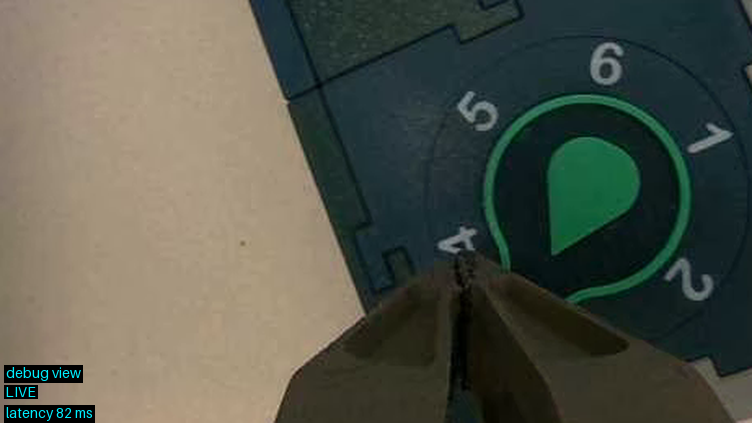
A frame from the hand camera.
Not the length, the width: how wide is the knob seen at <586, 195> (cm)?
4.1 cm

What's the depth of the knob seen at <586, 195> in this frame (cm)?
14.0 cm

